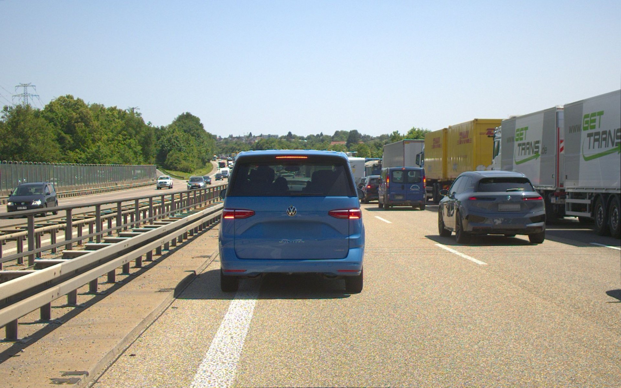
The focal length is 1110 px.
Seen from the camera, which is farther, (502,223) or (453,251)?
(502,223)

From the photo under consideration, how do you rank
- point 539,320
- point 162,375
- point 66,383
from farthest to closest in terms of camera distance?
point 539,320 > point 162,375 > point 66,383

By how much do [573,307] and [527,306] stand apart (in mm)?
548

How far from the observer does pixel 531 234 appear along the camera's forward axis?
2530 centimetres

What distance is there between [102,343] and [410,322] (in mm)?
3548

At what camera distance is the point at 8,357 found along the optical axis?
8929 mm

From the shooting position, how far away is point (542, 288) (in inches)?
611

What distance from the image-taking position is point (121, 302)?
12.8 metres

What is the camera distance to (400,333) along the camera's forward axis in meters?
11.1

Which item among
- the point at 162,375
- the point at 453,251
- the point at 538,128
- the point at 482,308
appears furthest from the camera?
the point at 538,128

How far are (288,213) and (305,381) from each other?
550cm

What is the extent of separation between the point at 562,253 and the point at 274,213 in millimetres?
10528

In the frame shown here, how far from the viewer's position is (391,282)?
1625 centimetres

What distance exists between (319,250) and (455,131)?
44696 millimetres

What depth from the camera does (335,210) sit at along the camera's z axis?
1376 centimetres

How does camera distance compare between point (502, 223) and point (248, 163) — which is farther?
point (502, 223)

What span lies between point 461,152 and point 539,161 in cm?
1838

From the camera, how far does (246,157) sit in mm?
14155

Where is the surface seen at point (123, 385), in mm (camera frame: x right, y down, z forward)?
(-1362, 1431, 8169)

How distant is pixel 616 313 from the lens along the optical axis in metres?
12.7

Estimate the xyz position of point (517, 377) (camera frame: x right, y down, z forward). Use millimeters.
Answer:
(1599, 1429, 8487)

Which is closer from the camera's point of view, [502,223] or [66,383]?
[66,383]

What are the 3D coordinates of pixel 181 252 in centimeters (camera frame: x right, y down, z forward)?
(-243, 118, 2130)
